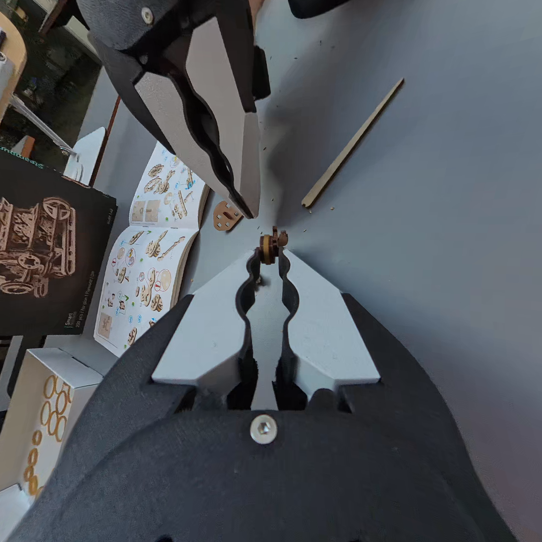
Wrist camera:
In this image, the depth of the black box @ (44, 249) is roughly 10.7 inches.
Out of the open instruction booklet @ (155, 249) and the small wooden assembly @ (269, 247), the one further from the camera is the open instruction booklet.
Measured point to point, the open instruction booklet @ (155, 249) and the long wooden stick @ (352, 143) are 8.3 inches apart.
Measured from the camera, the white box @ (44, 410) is 12.5 inches away.
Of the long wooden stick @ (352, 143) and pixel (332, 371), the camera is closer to pixel (332, 371).
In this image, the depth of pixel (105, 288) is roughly 11.2 inches.
